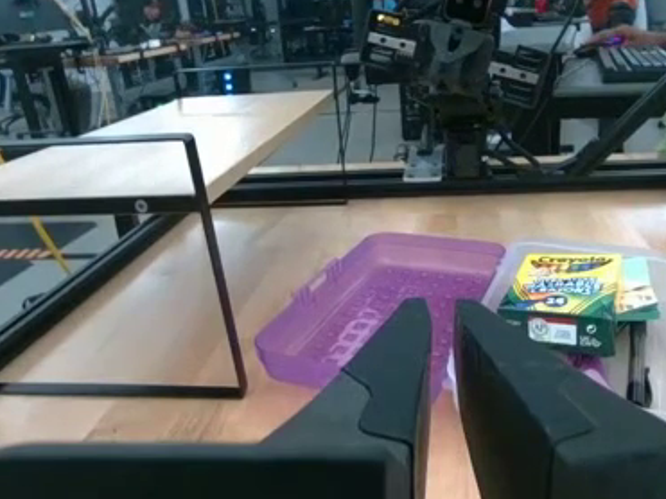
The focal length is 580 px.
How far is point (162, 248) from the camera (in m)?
0.644
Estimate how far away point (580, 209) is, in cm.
66.9
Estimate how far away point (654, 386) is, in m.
0.352
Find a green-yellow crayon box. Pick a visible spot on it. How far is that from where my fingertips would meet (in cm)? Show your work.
Where the fingertips would meet: at (443, 328), depth ≈ 11.0 cm
Green-yellow crayon box: at (557, 302), depth ≈ 37.8 cm
Forward = object depth - fingertip depth = 37.8 - 11.0 = 26.8 cm
Right of the fingertips ≈ 9.9 cm
Down from the fingertips ≈ 3.0 cm
Distance = √(forward² + right² + down²) = √(26.8² + 9.9² + 3.0²) = 28.7 cm
